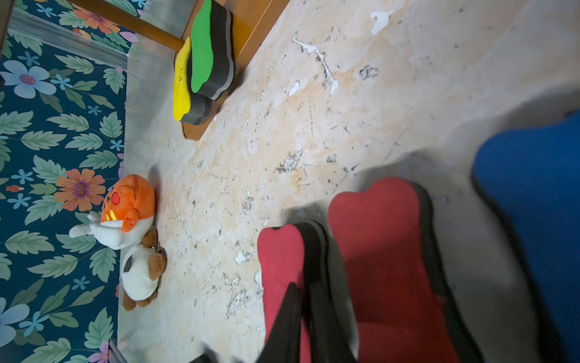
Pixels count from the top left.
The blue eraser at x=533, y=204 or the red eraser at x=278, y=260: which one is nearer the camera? Going with the blue eraser.
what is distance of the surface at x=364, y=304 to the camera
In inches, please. Looks like 2.9 inches.
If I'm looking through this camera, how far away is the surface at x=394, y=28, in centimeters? 9.4 centimeters.
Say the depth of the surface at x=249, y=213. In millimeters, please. 158 millimeters.
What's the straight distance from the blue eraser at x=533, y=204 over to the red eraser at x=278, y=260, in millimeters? Straight line: 92 millimeters.
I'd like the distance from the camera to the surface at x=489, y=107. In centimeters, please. Roughly 7.1 centimeters from the viewpoint.
